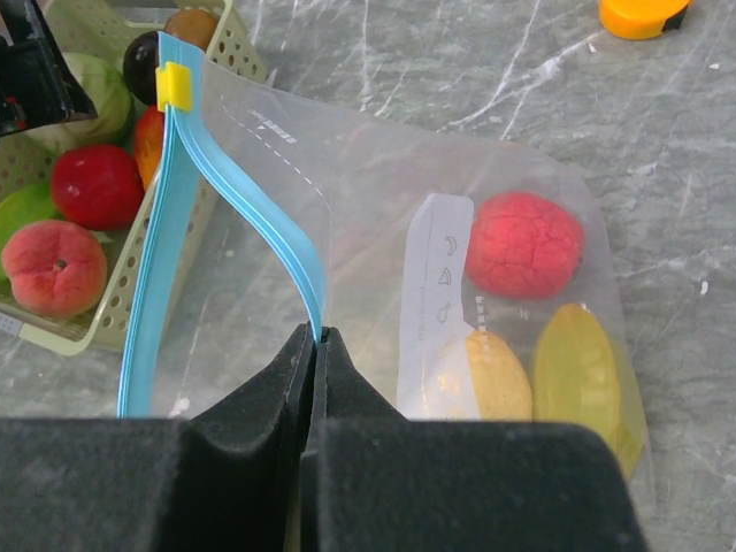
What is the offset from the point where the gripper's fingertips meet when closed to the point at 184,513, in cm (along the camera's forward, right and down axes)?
(-11.5, 0.3, -0.2)

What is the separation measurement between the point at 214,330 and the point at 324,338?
0.940ft

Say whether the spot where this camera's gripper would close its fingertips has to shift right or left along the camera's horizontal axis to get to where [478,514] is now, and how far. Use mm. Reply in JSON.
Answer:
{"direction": "right", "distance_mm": 22}

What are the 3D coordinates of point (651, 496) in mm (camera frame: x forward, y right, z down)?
(288, 158, 123)

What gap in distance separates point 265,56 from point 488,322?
1.040 ft

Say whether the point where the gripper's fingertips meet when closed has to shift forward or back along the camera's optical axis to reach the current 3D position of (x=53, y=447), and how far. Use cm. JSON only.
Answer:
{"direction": "back", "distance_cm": 11.8}

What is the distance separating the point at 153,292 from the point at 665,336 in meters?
0.288

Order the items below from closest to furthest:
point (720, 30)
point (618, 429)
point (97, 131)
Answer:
point (618, 429) < point (720, 30) < point (97, 131)

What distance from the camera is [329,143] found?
40.6 cm

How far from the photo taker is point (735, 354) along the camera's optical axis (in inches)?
11.65

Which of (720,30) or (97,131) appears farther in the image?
(97,131)

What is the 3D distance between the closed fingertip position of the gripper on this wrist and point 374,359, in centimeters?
19.1

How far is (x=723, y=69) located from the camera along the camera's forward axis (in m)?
0.342

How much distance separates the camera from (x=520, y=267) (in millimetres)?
295

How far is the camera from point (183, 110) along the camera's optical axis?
15.2cm

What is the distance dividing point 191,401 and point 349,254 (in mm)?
167

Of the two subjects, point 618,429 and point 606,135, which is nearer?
point 618,429

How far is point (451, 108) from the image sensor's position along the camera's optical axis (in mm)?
387

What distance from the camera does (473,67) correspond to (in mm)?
392

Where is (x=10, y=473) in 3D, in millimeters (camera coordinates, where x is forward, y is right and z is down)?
(30, -22, 12)

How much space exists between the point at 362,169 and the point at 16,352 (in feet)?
1.180

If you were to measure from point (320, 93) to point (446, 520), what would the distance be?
0.433 metres

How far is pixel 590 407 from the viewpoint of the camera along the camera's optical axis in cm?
26.2

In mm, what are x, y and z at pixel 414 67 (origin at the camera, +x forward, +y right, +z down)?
(407, 37, -170)

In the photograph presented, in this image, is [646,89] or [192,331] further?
[192,331]

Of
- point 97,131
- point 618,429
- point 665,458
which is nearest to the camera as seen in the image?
point 618,429

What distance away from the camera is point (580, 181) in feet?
1.133
